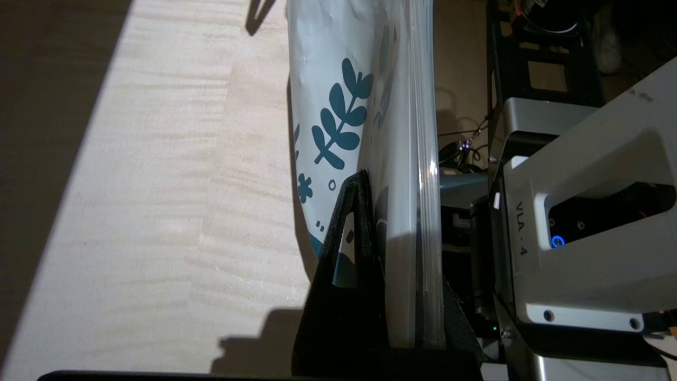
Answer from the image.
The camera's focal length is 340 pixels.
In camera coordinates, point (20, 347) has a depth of 172 mm.
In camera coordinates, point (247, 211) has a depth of 213 mm.
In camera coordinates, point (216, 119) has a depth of 232 mm.
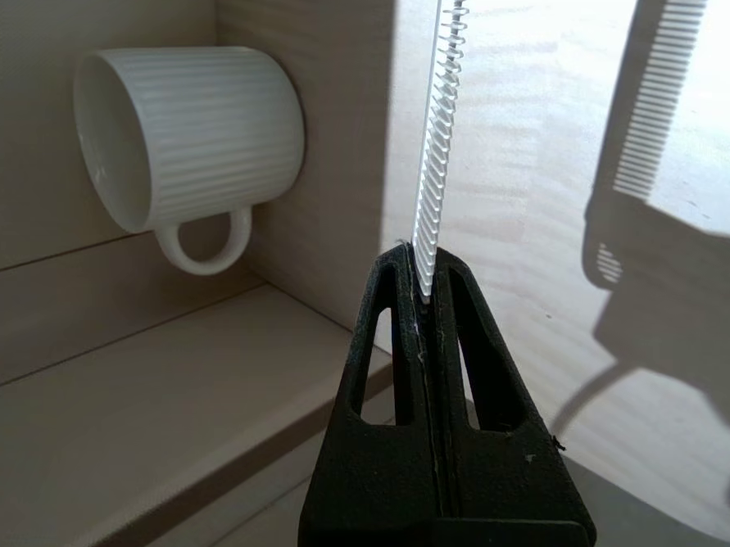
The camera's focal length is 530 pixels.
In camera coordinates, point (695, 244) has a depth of 183 mm.
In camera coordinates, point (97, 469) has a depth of 233 mm.
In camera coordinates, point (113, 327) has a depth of 323 mm.
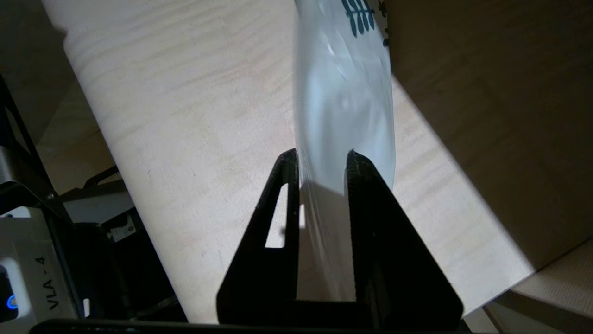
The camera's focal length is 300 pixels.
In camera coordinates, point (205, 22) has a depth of 228 mm.
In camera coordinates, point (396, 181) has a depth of 195 mm.
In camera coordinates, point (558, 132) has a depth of 194 mm.
